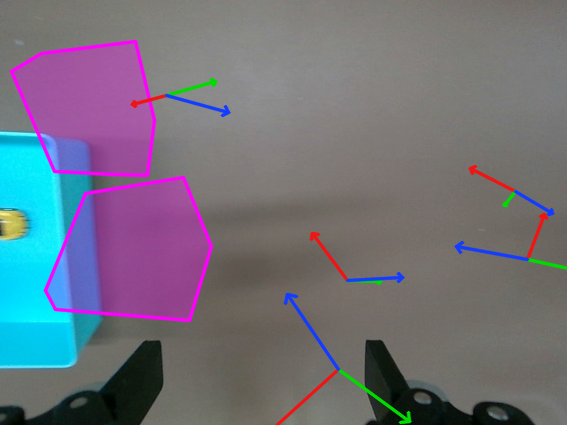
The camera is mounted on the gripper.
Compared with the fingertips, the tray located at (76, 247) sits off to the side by 28.0 centimeters to the left.
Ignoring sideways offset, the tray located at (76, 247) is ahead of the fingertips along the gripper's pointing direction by 30.8 centimeters.
